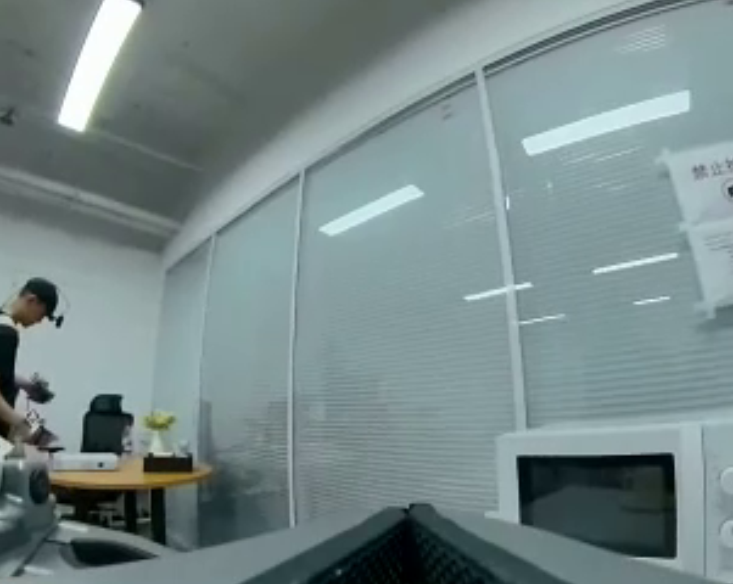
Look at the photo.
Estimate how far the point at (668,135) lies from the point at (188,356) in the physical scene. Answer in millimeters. Approximately 2982 mm.
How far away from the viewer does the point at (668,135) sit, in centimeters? Approximately 82.7 cm.
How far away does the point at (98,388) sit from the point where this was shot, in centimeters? Approximately 283.8 cm.
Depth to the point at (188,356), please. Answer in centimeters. Approximately 262.3 cm.
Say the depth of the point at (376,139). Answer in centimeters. Approximately 170.0 cm.
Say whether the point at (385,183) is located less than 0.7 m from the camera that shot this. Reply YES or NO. NO.
